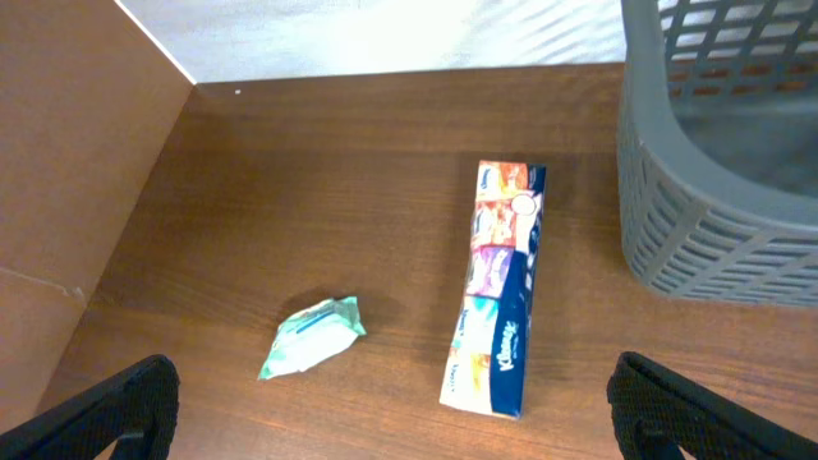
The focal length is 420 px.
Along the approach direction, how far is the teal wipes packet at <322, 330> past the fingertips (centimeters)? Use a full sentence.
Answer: Depth-wise, along the approach, the teal wipes packet at <322, 330> lies in front of the fingers by 28.6 centimeters.
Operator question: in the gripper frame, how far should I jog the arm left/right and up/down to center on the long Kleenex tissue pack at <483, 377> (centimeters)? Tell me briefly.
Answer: The gripper should go 6.8 centimeters right and 21.7 centimeters down.
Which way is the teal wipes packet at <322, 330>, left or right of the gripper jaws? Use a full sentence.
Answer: To center on the teal wipes packet at <322, 330>, the arm must translate left.
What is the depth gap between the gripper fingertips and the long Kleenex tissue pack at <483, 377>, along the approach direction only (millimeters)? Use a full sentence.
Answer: Along where the gripper points, the separation between its tips and the long Kleenex tissue pack at <483, 377> is 214 millimeters.
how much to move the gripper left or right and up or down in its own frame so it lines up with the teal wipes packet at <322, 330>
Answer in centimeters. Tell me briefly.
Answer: You'd move 9.5 centimeters left and 22.2 centimeters down.
